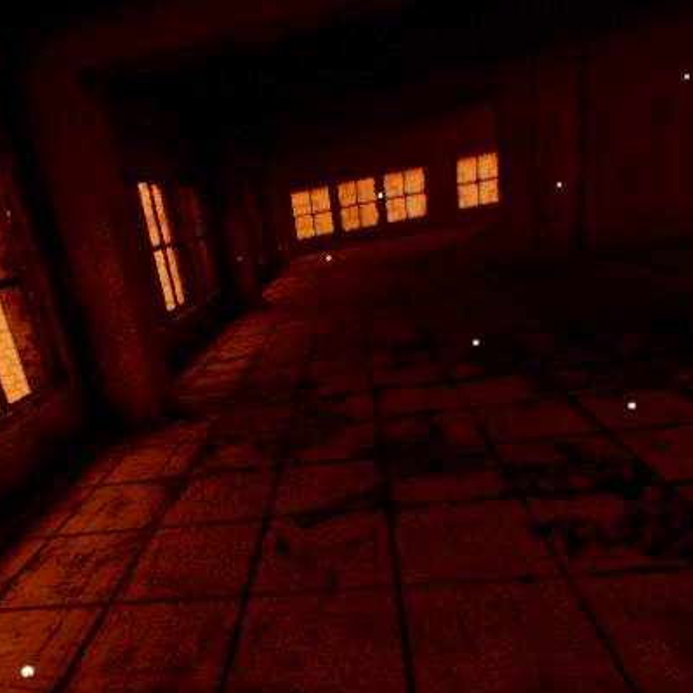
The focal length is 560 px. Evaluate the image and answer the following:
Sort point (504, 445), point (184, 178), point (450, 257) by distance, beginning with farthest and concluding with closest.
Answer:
point (450, 257), point (184, 178), point (504, 445)

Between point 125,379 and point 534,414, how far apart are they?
271 cm

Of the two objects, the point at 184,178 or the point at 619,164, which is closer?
the point at 184,178

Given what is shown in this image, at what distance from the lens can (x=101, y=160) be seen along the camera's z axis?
3.63 metres

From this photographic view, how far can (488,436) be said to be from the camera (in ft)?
10.1

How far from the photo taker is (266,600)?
6.27ft

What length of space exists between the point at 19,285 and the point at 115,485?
5.10 ft

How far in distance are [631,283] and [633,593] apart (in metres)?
5.16

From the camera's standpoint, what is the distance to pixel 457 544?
2.15 meters

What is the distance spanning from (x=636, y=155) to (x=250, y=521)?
7.94 meters

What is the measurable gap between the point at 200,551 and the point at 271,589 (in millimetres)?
464

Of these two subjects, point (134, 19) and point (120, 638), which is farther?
point (134, 19)

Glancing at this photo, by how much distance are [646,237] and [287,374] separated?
6.15 m

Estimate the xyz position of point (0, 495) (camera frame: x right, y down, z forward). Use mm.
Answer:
(-1859, 797, 2675)

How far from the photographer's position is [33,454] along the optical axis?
9.95 feet

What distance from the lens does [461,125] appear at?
17704 mm

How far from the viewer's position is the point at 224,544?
2300 mm

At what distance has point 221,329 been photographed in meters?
7.51

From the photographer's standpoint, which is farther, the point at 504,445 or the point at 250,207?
the point at 250,207

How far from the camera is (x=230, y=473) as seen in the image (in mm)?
3015

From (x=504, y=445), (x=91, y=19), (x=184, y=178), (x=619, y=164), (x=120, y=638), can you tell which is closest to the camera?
(x=120, y=638)

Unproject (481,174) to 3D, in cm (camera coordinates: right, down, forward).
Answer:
(792, -1024, 3746)

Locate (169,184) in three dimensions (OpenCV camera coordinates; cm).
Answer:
(-217, -192, 676)
